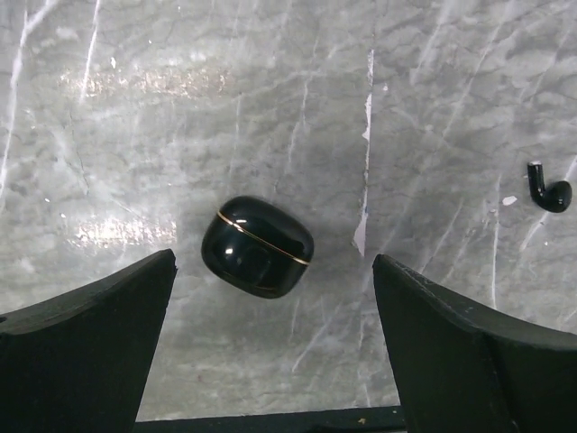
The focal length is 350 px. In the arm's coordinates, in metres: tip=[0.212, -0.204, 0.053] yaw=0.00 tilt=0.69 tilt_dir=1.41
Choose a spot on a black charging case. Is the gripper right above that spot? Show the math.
Black charging case: pixel (257, 247)
Going straight down, the gripper lands at: (269, 247)
Gap right in the image ≈ -0.006 m
Gap up in the image ≈ 0.001 m
Image right, in the arm's axes = (cos(yaw), sin(yaw)) = (cos(0.00), sin(0.00)) = (1.000, 0.000)
Image up, in the arm's axes = (-sin(yaw), cos(yaw)) = (0.000, 1.000)
Move = gap right · image right + gap up · image up = -0.006 · (1.000, 0.000) + 0.001 · (0.000, 1.000) = (-0.006, 0.001) m
New position = tip + move = (0.212, -0.204) + (-0.006, 0.001) = (0.206, -0.203) m
Distance to move = √((-0.006)² + 0.001²) = 0.006 m
Lined up (within 0.02 m)? 0.006 < 0.02, so yes
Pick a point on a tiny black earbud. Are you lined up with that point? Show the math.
Tiny black earbud: pixel (554, 198)
Going straight down, the gripper lands at: (269, 247)
Gap right in the image ≈ 0.158 m
Gap up in the image ≈ 0.020 m
Image right, in the arm's axes = (cos(yaw), sin(yaw)) = (cos(0.00), sin(0.00)) = (1.000, 0.000)
Image up, in the arm's axes = (-sin(yaw), cos(yaw)) = (0.000, 1.000)
Move = gap right · image right + gap up · image up = 0.158 · (1.000, 0.000) + 0.020 · (0.000, 1.000) = (0.158, 0.020) m
New position = tip + move = (0.212, -0.204) + (0.158, 0.020) = (0.370, -0.184) m
Distance to move = √(0.158² + 0.020²) = 0.159 m
Lined up (within 0.02 m)? 0.159 ≥ 0.02, so no
